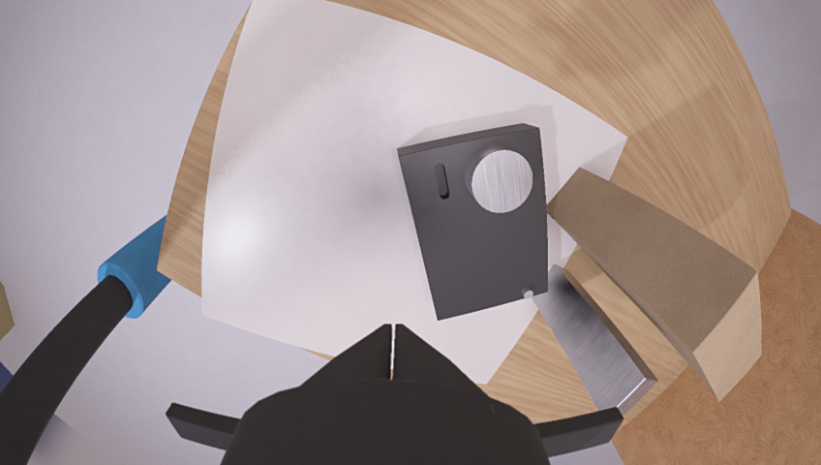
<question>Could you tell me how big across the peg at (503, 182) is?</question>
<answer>roughly 0.05 metres</answer>
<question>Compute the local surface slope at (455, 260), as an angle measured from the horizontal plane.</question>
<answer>roughly 0°</answer>
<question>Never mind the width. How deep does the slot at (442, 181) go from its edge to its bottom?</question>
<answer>roughly 0.01 metres</answer>
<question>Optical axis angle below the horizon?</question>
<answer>roughly 65°</answer>
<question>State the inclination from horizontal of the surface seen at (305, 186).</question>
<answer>roughly 0°</answer>
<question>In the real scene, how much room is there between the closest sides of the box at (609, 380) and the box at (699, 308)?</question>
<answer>roughly 0.03 metres</answer>
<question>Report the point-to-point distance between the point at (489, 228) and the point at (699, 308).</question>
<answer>roughly 0.19 metres</answer>
